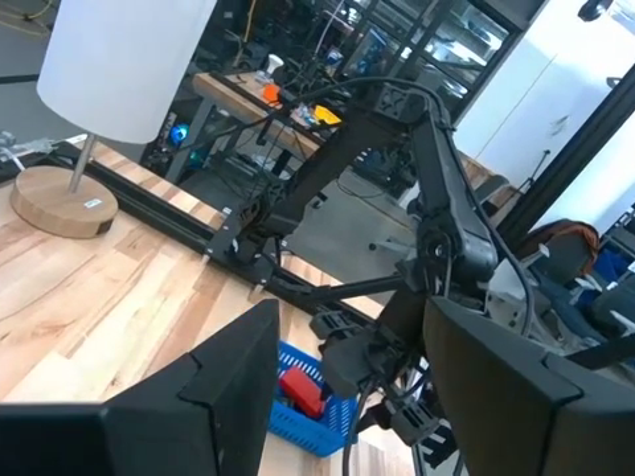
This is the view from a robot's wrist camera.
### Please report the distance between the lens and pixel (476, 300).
0.426 metres

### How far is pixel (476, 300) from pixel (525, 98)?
4.229 metres

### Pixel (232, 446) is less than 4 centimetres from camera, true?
no

